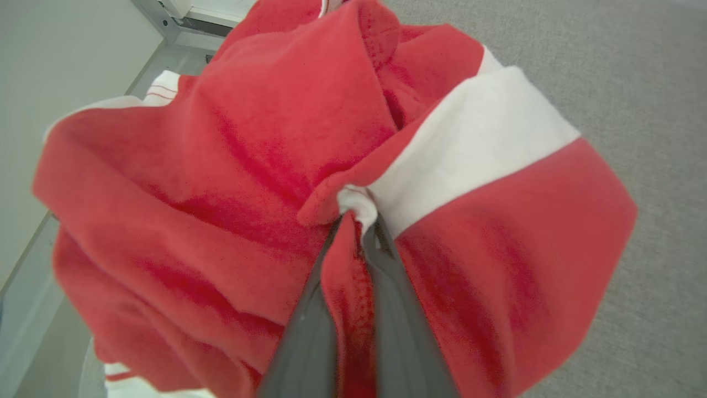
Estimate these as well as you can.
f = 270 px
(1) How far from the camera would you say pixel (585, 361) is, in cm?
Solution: ~11.8 centimeters
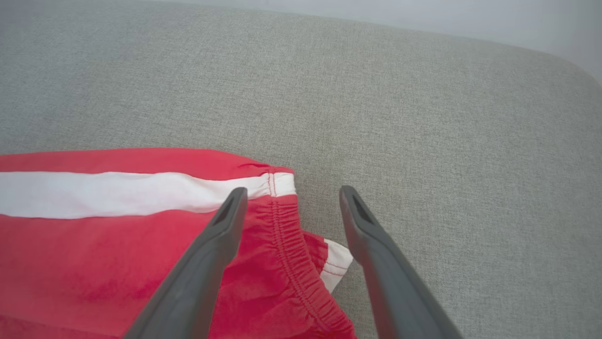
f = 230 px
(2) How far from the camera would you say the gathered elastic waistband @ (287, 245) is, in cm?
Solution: ~13.2 centimeters
